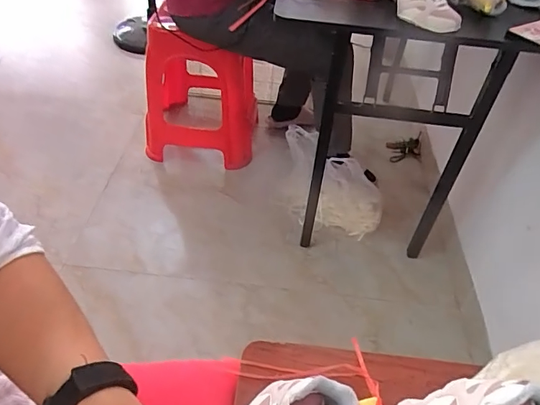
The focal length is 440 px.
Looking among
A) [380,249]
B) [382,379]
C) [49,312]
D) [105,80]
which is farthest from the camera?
[105,80]

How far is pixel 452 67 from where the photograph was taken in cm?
105.3

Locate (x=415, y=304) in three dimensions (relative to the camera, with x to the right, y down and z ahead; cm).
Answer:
(42.0, 29.3, 126.9)

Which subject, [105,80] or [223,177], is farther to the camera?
[105,80]

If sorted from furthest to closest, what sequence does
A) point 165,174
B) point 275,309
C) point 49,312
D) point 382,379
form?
point 165,174 → point 275,309 → point 382,379 → point 49,312

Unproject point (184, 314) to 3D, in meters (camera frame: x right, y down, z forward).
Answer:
(-0.234, 0.307, 1.207)

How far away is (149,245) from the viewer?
1.360 metres

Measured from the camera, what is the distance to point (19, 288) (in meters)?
0.359

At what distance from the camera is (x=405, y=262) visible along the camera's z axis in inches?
53.86

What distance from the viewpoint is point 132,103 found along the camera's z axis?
72.69 inches

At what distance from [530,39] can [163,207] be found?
1115mm

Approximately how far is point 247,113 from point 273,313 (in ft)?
2.824

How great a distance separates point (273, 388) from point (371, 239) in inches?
39.48

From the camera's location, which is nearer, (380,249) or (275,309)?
(275,309)

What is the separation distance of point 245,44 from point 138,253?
0.715m

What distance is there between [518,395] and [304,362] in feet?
0.845

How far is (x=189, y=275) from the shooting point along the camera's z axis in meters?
1.283

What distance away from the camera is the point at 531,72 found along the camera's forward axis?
0.960m

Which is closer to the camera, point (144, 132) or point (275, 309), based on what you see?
point (275, 309)

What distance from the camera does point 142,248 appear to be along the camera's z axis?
53.26 inches

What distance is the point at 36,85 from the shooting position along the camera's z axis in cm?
218.0

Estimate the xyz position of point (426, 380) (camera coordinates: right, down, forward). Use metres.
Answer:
(0.195, 0.222, 0.548)

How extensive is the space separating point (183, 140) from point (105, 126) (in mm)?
423
